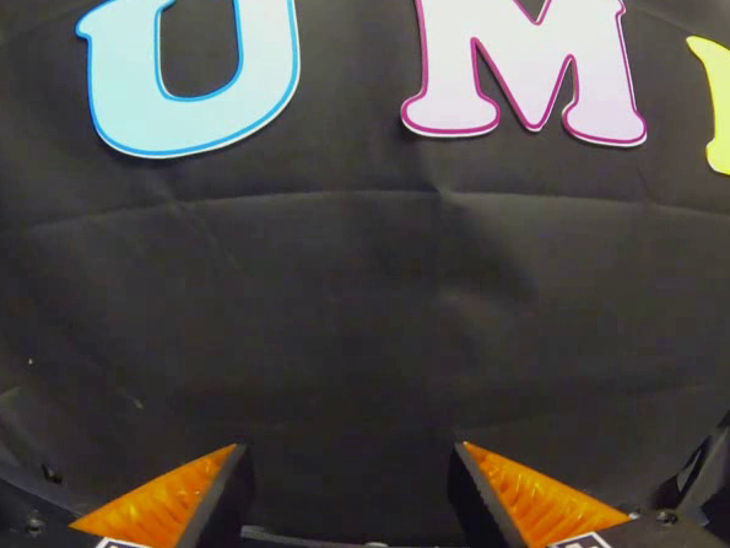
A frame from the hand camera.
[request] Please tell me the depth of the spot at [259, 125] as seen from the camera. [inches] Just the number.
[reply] 16.3
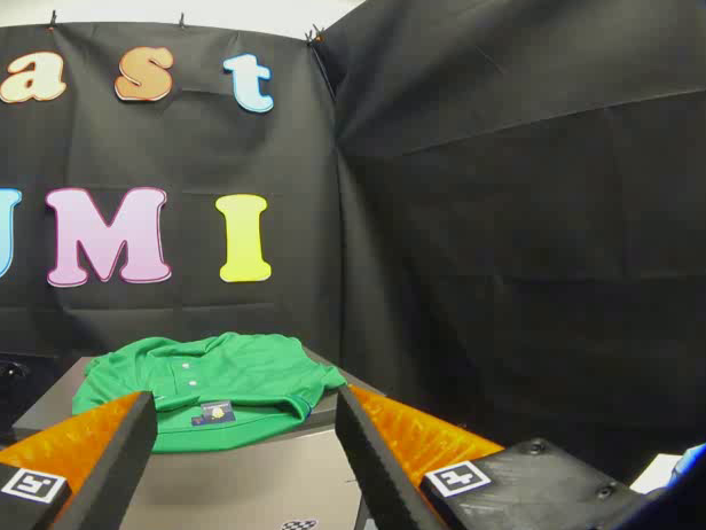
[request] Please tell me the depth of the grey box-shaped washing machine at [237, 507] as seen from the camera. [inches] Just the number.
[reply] 10.7
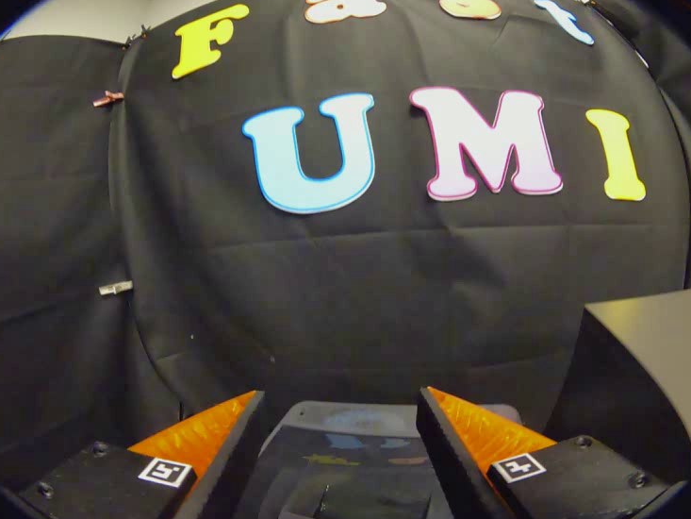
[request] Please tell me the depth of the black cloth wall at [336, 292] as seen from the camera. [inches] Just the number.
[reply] 28.3
